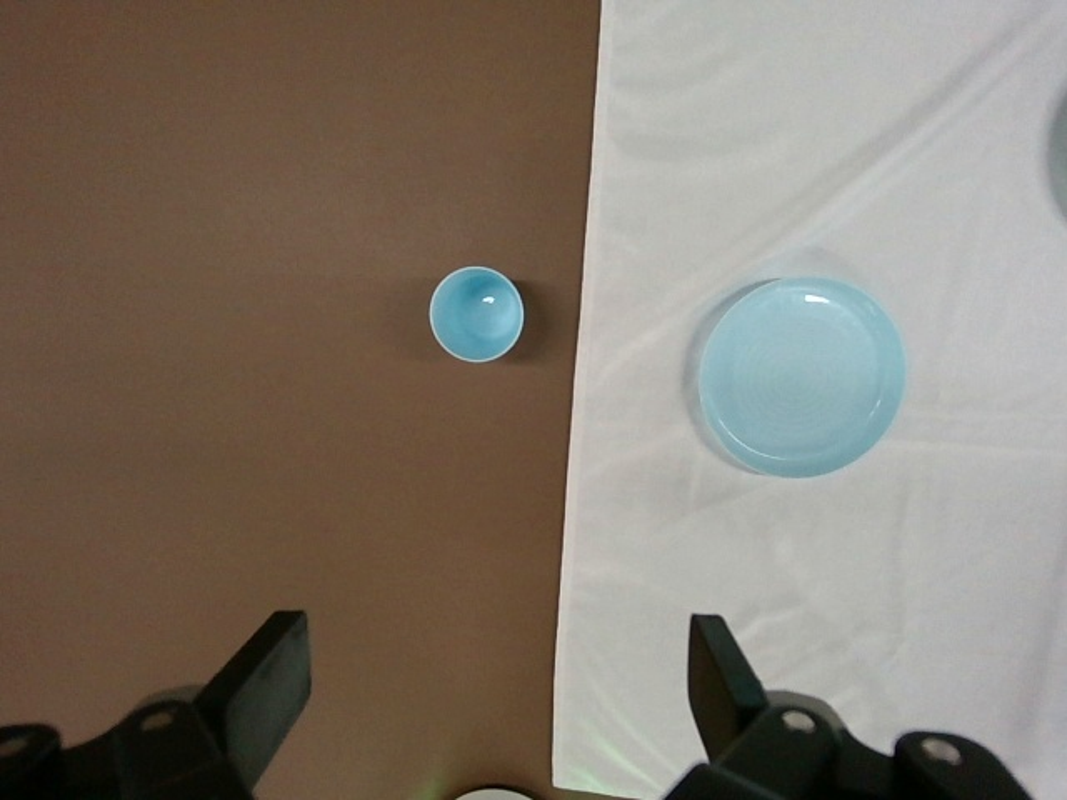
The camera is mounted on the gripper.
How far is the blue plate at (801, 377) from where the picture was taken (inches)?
23.4 in

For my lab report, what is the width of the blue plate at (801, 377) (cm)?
19.0 cm

